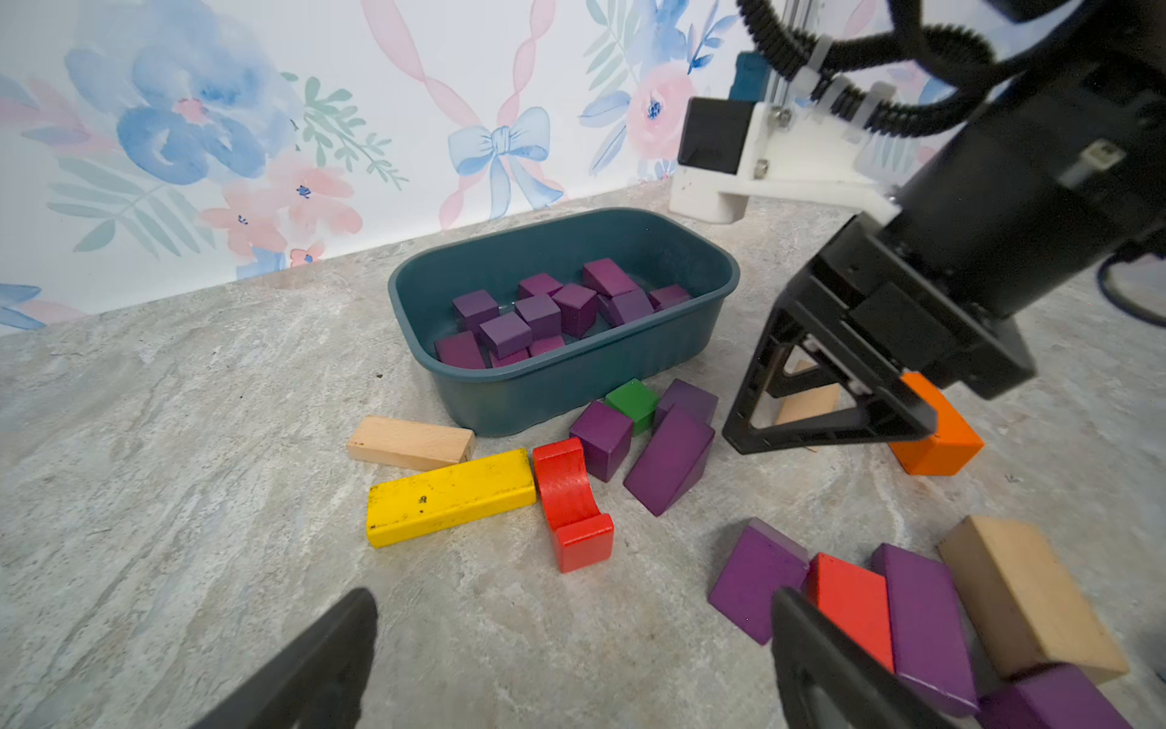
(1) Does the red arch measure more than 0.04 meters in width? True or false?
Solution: false
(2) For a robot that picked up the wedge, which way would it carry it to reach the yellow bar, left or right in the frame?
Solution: left
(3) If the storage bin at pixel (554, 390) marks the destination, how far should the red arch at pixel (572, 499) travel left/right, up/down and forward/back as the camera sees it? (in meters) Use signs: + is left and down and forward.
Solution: (+0.012, -0.055, +0.033)
